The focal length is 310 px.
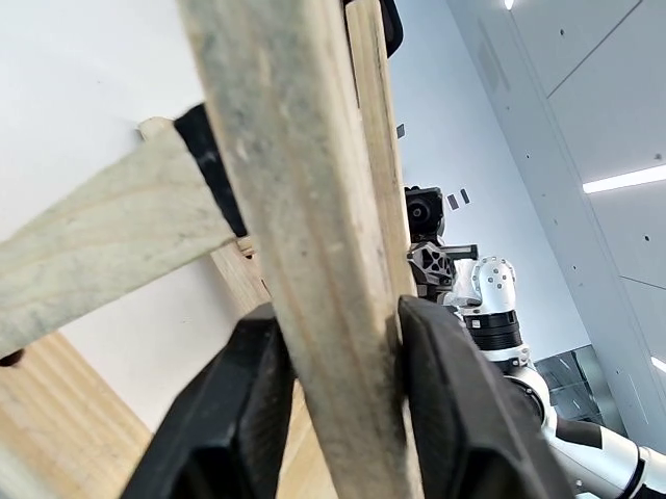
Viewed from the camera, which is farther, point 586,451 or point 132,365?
point 586,451

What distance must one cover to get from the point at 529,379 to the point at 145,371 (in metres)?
0.360

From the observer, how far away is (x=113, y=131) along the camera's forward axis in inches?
8.74

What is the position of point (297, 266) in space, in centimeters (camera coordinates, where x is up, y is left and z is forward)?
(0.2, 0.9, 6.4)

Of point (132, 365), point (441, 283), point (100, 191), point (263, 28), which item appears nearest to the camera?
point (263, 28)

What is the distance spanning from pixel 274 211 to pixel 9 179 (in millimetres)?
177

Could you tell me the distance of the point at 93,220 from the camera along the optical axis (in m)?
0.069

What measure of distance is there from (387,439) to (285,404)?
27 millimetres

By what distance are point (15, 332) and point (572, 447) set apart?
456mm

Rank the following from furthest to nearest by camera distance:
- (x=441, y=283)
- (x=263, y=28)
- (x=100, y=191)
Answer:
(x=441, y=283)
(x=100, y=191)
(x=263, y=28)

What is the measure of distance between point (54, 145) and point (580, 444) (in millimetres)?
520

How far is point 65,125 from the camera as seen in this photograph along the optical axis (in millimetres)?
189

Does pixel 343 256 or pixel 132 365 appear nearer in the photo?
pixel 343 256

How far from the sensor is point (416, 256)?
25.4cm

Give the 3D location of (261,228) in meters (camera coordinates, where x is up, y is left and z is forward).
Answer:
(0.009, 0.016, 0.062)

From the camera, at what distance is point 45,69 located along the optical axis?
0.190 metres

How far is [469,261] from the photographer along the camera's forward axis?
331 mm

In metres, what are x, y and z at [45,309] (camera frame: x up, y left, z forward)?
(-0.008, 0.073, 0.076)

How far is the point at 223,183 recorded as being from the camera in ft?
0.207

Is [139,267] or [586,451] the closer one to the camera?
[139,267]

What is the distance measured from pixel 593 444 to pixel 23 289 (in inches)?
18.71

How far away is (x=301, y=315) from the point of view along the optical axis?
6.7 cm

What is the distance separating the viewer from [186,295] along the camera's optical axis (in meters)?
0.225
